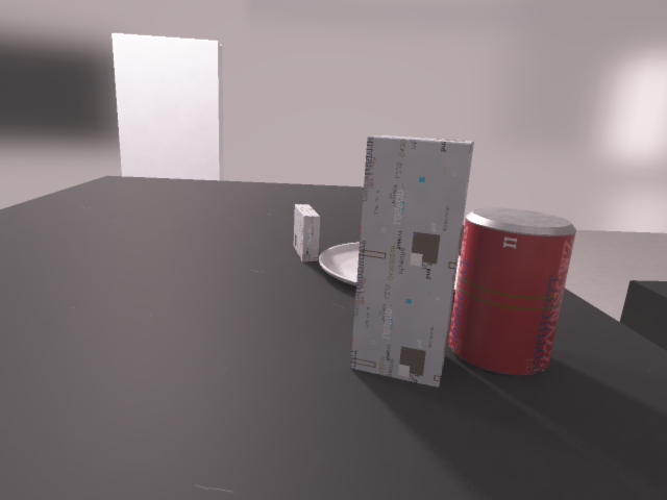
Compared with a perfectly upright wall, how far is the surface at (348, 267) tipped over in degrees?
90
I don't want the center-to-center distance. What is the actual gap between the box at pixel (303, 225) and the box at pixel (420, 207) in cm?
21
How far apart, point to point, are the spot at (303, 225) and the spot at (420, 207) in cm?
28
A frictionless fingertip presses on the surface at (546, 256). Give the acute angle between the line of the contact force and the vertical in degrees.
90
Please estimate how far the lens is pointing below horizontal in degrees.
16
